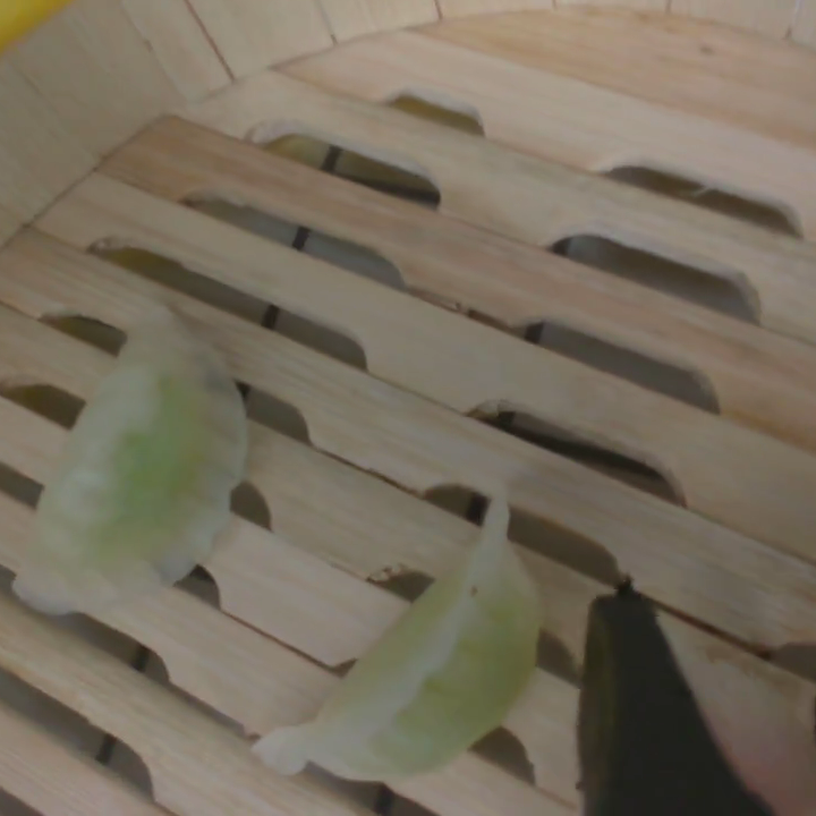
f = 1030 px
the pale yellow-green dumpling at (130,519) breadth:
26mm
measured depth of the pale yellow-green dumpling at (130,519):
149mm
